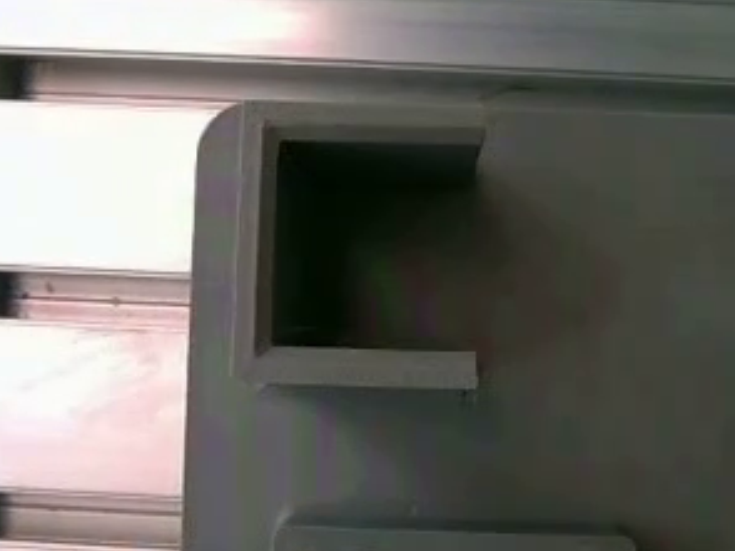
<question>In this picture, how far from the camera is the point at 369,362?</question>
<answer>5.2 inches</answer>
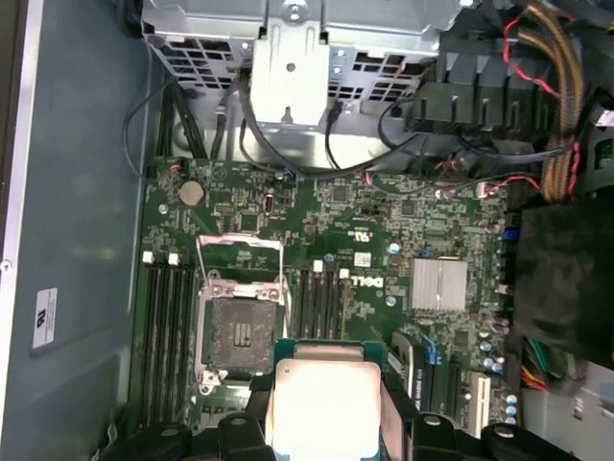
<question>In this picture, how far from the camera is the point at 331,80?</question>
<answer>11.5 inches</answer>
